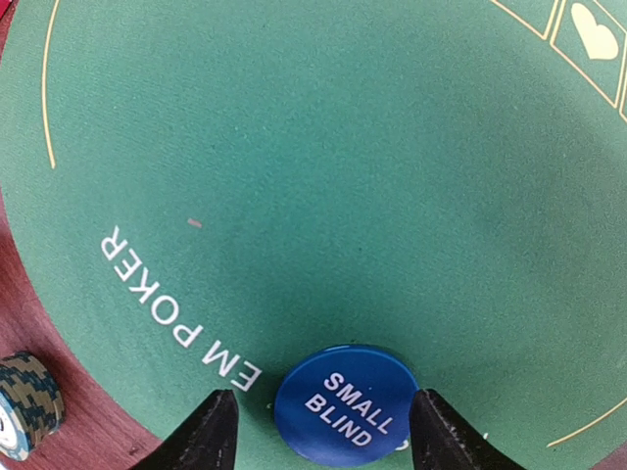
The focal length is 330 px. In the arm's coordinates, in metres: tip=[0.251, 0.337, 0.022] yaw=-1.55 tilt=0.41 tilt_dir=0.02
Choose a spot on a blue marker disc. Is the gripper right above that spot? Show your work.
Blue marker disc: at (343, 405)
Where the gripper would land: (323, 402)
Error right in the image ≈ 0.006 m
Error up in the image ≈ -0.002 m
Image right, in the arm's axes = (cos(yaw), sin(yaw)) = (cos(-1.55), sin(-1.55)) = (0.021, -1.000)
Image up, in the arm's axes = (-sin(yaw), cos(yaw)) = (1.000, 0.021)
Move = error right · image right + error up · image up = 0.006 · (0.021, -1.000) + (-0.002) · (1.000, 0.021) = (-0.002, -0.006) m
Goal = tip + move = (0.251, 0.337) + (-0.002, -0.006) = (0.249, 0.331) m
Length of the move = √((-0.002)² + (-0.006)²) = 0.006 m
Lined up (within 0.02 m)? 0.006 < 0.02, so yes
